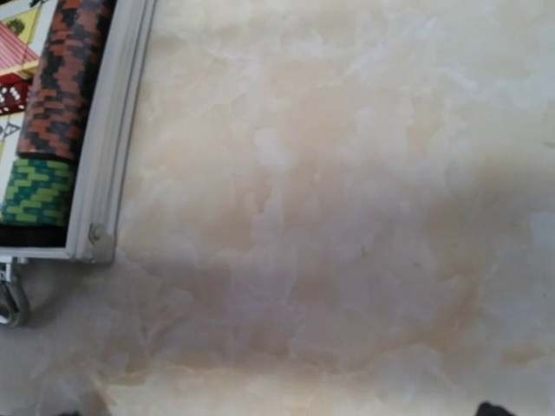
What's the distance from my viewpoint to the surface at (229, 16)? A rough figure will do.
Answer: about 239 millimetres
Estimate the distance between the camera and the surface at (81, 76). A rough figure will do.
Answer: about 216 millimetres
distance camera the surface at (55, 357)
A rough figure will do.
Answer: about 220 millimetres
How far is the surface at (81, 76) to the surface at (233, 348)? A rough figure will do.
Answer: about 157 millimetres
